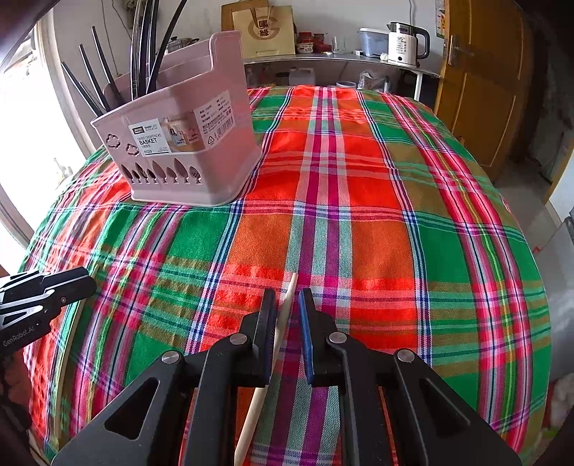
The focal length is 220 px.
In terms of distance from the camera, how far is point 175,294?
0.448 feet

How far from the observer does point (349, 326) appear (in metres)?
0.11

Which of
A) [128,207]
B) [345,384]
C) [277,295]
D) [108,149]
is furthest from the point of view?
[128,207]

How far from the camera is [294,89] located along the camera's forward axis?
0.37 m

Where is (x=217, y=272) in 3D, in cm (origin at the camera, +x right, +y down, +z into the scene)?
(-4.6, 2.2, 14.4)

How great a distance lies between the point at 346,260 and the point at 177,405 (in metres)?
0.12

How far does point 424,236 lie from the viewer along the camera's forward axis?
0.464 ft

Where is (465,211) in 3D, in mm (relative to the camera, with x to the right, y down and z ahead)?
(166, -27, 152)

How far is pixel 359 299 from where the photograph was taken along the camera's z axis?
12.2 cm

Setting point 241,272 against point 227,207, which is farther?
point 227,207

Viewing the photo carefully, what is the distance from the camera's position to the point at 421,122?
0.27m

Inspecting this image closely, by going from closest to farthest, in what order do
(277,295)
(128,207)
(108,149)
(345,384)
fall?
(345,384), (277,295), (108,149), (128,207)

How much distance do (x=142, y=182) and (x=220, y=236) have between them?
4.73 inches

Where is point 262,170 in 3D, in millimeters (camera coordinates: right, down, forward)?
(-22, -67, 204)

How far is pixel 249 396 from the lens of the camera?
9.6 cm

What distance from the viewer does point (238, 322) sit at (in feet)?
0.40

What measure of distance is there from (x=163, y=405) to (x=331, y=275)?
115mm

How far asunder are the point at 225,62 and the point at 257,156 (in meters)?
0.11

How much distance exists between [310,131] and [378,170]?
0.355ft

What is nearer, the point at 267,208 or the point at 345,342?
the point at 345,342

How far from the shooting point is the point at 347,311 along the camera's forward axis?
11.9 centimetres

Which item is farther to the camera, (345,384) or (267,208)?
(267,208)

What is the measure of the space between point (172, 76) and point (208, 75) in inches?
2.28
